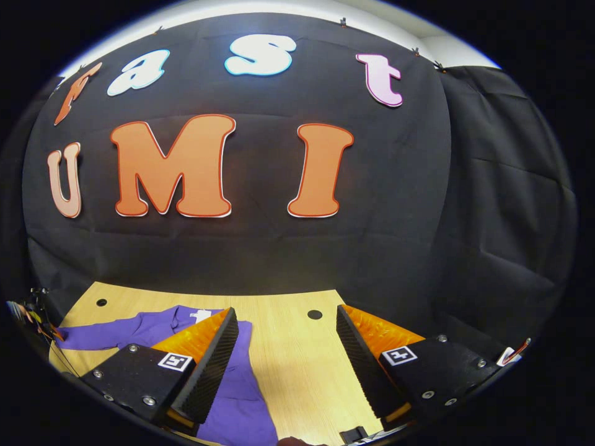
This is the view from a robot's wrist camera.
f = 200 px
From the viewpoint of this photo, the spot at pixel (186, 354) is 2.7 inches away.
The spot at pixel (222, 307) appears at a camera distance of 23.9 inches.
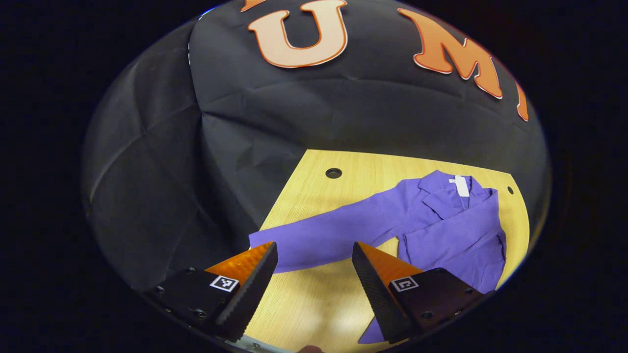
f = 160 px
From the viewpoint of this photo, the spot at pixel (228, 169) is 26.9 inches away.
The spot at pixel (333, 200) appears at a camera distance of 18.1 inches.
